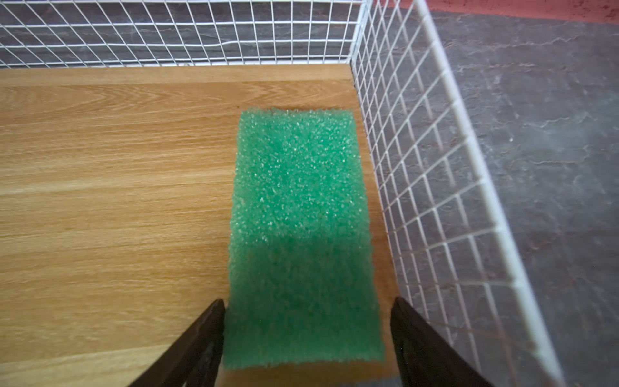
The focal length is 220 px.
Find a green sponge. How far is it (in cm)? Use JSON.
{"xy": [301, 315], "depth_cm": 9.0}
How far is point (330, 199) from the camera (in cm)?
10.9
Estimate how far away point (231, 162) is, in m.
0.14
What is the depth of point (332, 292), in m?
0.09
